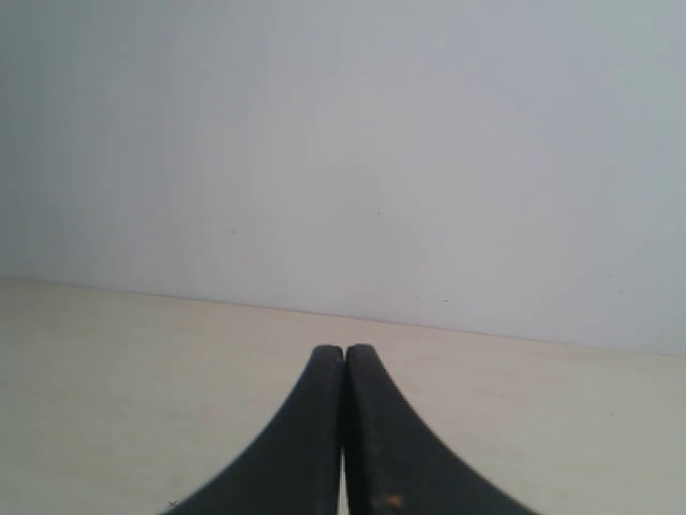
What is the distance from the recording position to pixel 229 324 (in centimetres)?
73.0

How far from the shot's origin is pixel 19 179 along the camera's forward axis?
87.1cm

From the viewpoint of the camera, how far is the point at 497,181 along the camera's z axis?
623 mm

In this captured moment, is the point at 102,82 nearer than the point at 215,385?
No

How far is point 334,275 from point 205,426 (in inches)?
10.96

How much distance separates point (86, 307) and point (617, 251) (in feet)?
2.389

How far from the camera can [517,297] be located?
2.162 feet

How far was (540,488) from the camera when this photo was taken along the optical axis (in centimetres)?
43.4

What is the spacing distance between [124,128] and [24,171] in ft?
0.731

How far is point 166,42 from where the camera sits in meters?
0.709

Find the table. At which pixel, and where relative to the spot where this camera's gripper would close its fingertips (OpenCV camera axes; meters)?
(129, 354), offset (-0.265, 0.113, 0.539)

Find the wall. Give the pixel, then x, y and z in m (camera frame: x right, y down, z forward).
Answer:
(344, 149), at (0.004, -0.110, 0.673)

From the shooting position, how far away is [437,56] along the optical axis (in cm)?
60.3

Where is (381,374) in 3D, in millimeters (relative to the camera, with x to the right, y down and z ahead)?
(7, 26, 98)

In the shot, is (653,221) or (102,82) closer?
(653,221)

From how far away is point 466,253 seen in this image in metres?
0.662

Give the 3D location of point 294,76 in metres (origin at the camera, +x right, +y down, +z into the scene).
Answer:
(-0.060, -0.200, 0.666)

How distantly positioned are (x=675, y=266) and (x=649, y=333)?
86mm

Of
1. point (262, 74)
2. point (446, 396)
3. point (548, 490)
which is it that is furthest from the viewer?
point (262, 74)
